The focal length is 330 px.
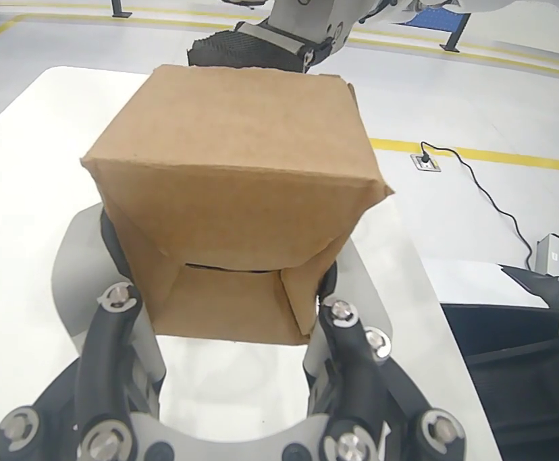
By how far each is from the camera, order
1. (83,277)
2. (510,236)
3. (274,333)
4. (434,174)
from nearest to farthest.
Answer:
1. (83,277)
2. (274,333)
3. (510,236)
4. (434,174)

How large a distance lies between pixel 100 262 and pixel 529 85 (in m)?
3.531

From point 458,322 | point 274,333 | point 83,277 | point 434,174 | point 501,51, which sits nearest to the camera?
point 83,277

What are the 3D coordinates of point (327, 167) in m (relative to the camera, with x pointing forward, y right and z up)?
(0.082, 0.012, 0.016)

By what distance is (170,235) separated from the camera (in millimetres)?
95

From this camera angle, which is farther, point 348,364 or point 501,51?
point 501,51

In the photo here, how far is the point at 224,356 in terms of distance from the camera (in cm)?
27.5

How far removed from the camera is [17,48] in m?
1.918

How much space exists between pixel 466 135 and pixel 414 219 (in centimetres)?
91.6

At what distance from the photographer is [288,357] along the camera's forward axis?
0.947 feet

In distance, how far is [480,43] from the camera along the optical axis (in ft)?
10.468

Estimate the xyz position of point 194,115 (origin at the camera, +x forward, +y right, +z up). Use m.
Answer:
(0.094, -0.025, 0.035)

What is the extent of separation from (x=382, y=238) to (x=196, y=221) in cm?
36.1

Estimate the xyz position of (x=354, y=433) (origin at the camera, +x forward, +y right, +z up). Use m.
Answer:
(0.062, 0.014, -0.038)

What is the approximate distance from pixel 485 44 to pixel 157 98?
13.288ft

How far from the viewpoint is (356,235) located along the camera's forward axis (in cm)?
41.3

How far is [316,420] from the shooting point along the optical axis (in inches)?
2.62

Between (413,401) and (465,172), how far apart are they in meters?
1.904

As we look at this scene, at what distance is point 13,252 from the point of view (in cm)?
29.0

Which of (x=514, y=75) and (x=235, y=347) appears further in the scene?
(x=514, y=75)

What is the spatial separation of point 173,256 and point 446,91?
2765mm

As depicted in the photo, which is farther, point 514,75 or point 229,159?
point 514,75

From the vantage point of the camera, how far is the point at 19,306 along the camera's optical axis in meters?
0.257
